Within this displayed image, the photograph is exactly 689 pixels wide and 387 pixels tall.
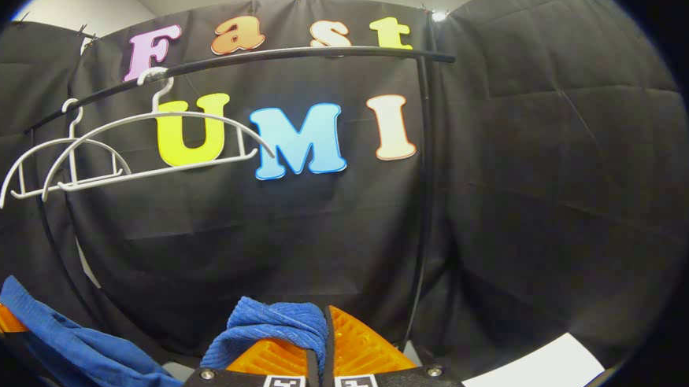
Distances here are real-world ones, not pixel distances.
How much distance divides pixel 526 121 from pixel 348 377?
86.9 centimetres

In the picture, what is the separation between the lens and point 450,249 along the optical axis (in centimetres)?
99.8

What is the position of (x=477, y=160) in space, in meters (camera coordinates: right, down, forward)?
(0.508, -0.142, 0.857)

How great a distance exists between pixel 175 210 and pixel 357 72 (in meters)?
0.950

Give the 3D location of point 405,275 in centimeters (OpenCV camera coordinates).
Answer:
(28.6, 42.8, 108.6)

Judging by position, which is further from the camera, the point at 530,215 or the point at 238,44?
the point at 238,44

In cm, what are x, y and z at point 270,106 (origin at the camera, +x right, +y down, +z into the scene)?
(-28.1, -38.5, 89.5)

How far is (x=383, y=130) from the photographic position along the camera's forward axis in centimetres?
100.0

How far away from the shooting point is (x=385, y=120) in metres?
0.996

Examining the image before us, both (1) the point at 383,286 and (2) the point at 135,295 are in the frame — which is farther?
(1) the point at 383,286

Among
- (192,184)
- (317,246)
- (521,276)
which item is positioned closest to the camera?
(521,276)

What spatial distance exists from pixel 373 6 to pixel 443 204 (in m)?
1.125

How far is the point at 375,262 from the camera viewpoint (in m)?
1.051

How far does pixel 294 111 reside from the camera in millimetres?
923

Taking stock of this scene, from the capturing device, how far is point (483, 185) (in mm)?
829

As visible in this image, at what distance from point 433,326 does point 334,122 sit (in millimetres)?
1228

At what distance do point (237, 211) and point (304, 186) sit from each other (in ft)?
0.906

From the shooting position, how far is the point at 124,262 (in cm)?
65.3

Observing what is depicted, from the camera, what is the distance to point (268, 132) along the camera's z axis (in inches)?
35.77

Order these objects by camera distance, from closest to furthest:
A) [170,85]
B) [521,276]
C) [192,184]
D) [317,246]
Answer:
1. [170,85]
2. [521,276]
3. [192,184]
4. [317,246]

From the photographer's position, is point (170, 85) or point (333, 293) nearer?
point (170, 85)

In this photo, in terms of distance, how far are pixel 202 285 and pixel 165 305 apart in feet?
0.759

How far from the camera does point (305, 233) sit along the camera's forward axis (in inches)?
37.55
